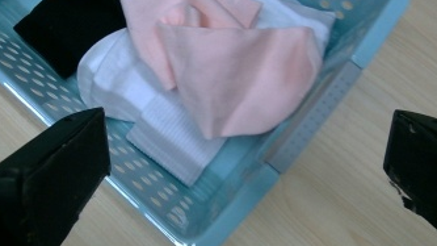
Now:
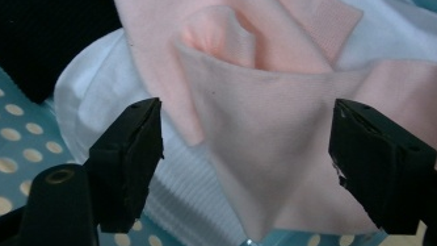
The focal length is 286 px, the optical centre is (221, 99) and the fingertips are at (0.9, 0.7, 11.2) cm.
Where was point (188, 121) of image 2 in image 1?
[165, 74]
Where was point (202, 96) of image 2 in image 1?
[173, 52]
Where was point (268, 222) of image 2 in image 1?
[217, 130]
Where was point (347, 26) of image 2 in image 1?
[253, 10]
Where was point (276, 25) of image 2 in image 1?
[213, 10]
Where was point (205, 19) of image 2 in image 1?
[174, 11]
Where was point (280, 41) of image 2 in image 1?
[215, 18]
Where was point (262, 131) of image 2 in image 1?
[206, 61]
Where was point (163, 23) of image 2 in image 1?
[149, 15]
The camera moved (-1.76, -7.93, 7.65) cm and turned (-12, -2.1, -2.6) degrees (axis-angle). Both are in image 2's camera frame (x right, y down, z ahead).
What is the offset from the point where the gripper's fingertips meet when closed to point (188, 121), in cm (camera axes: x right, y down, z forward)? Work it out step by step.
In image 1: (165, 74)
Lens distortion: small
Corrected for the turn = (165, 74) rotated by (12, 2.1, 2.6) degrees = (176, 10)
Shift in y = 10 − 121 = -111 px
Pixels from centre = 10 − 99 = -89 px
Depth = (focal length × move down − pixels from centre × move ahead) ÷ shift = (286 × (-7.93) − (-89) × 7.65) ÷ (-111) = (-2267.98 − (-680.85)) ÷ (-111) = -1587.13 ÷ (-111) = 14.3 cm
Right of the camera = (x − centre x) × depth ÷ focal length = (188 − 221) × 14.3 ÷ 286 = -1.7 cm
Down from the camera = (y − centre y) × depth ÷ focal length = (121 − 99) × 14.3 ÷ 286 = 1.1 cm
Offset = (right, down, depth) − fingertips = (-1.7, 1.1, 14.3) − (0.9, 0.7, 11.2) = (-2.6, 0.4, 3.1) cm
Would the fingertips close on that exact spot? no
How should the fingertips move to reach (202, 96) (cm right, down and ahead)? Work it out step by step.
In image 1: (173, 52)
Lens distortion: small
Corrected for the turn = (173, 52) rotated by (12, 2.1, 2.6) degrees = (185, -14)
Shift in y = -14 − 96 = -110 px
Pixels from centre = -14 − 99 = -113 px
Depth = (focal length × move down − pixels from centre × move ahead) ÷ shift = (286 × (-7.93) − (-113) × 7.65) ÷ (-110) = (-2267.98 − (-864.45)) ÷ (-110) = -1403.53 ÷ (-110) = 12.8 cm
Right of the camera = (x − centre x) × depth ÷ focal length = (202 − 221) × 12.8 ÷ 286 = -0.9 cm
Down from the camera = (y − centre y) × depth ÷ focal length = (96 − 99) × 12.8 ÷ 286 = -0.1 cm
Offset = (right, down, depth) − fingertips = (-0.9, -0.1, 12.8) − (0.9, 0.7, 11.2) = (-1.8, -0.8, 1.6) cm
Would the fingertips close on that exact spot? no
